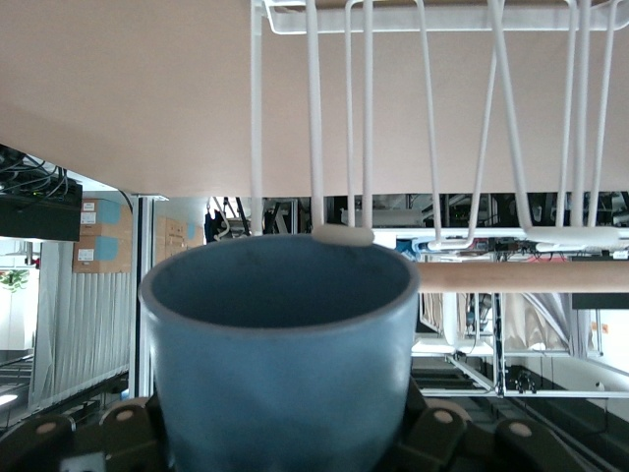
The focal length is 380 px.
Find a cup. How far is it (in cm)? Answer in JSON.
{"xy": [280, 333], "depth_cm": 7.9}
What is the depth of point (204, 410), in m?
0.085
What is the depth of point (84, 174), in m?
0.674
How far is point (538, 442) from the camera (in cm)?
9.7
